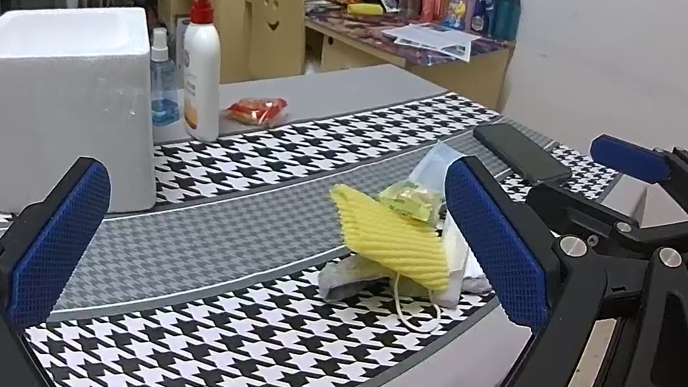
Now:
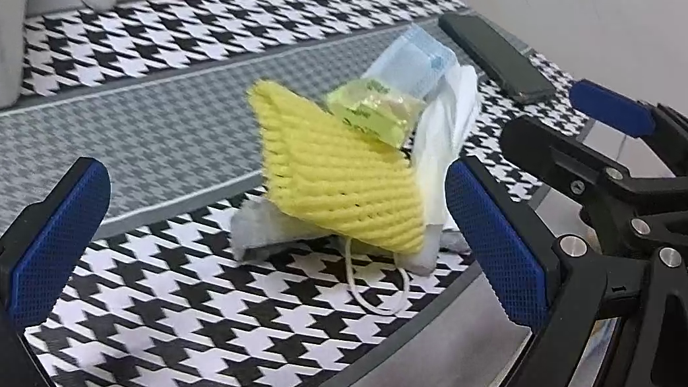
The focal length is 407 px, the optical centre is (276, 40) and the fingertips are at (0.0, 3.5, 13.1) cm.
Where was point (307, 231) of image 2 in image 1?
[368, 274]
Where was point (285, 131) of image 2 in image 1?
[351, 210]
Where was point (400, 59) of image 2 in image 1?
[430, 166]
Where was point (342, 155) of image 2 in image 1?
[386, 224]
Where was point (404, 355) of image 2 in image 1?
[437, 357]
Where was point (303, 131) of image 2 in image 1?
[362, 209]
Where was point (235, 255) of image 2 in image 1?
[321, 297]
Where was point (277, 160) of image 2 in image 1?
[347, 226]
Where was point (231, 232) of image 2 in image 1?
[318, 284]
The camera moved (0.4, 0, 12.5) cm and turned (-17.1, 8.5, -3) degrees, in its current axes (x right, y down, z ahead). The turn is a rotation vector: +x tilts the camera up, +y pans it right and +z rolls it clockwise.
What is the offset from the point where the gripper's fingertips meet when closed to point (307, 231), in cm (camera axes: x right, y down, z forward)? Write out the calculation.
Same point in image 1: (368, 274)
Lens distortion: too large to triangulate
Depth ≈ 17.1 cm
Right of the camera ≈ 1.4 cm
Down from the camera ≈ 8.7 cm
Offset = (right, down, depth) - fingertips = (1.4, 8.7, 17.1) - (0.0, 3.5, 13.1) = (1.4, 5.2, 4.0) cm
Between the fingers? no
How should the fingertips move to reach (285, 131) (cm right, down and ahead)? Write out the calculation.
Same point in image 1: (351, 210)
Lens distortion: too large to triangulate
Depth ≈ 14.9 cm
Right of the camera = (x - centre x) · depth / focal length = (285 - 276) · 14.9 / 407 = 0.3 cm
Down from the camera = (y - centre y) · depth / focal length = (131 - 40) · 14.9 / 407 = 3.3 cm
Offset = (right, down, depth) - fingertips = (0.3, 3.3, 14.9) - (0.0, 3.5, 13.1) = (0.3, -0.2, 1.8) cm
Between the fingers? no
